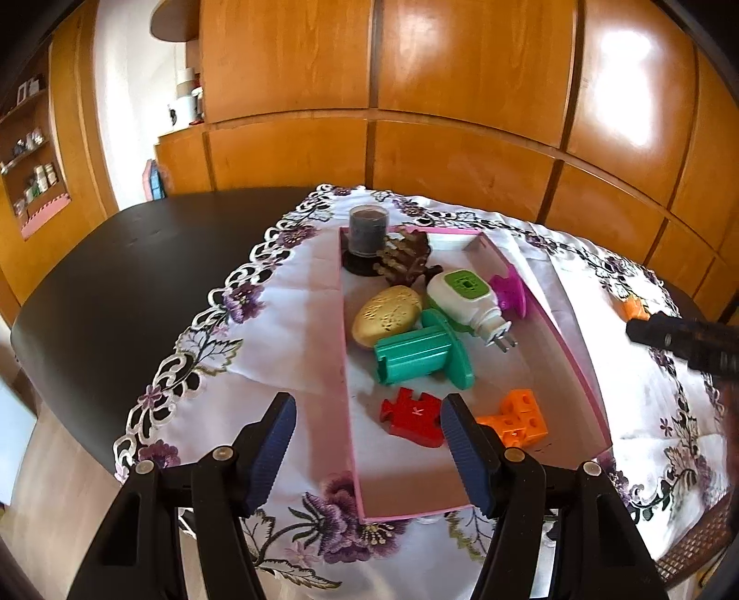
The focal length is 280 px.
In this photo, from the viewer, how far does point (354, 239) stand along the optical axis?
0.288m

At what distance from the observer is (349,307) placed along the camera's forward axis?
10.53 inches

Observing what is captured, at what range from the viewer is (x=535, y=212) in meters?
0.504

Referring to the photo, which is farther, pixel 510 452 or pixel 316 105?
pixel 316 105

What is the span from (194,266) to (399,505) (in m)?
0.362

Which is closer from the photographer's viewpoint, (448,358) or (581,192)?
(448,358)

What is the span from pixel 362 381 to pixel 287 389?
0.189 feet

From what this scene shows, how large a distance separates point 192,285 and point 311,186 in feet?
1.115

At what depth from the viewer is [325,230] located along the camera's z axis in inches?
14.80

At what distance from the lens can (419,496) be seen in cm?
15.3

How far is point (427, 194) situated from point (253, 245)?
0.364 m

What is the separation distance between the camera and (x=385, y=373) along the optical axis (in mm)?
196

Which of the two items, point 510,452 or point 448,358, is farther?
point 448,358

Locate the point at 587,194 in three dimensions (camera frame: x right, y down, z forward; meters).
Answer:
(0.479, -0.280, 0.432)

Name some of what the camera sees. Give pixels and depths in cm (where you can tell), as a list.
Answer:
- dark jar (367, 229): 27.6 cm
- pink-rimmed tray (344, 333)
- brown bristle brush (409, 263): 25.3 cm
- green-and-white plug-in (464, 296): 22.3 cm

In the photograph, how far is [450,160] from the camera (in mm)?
471

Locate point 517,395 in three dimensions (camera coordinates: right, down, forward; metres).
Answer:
(0.109, 0.053, 0.181)

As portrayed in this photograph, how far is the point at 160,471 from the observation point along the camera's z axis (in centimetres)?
6.2
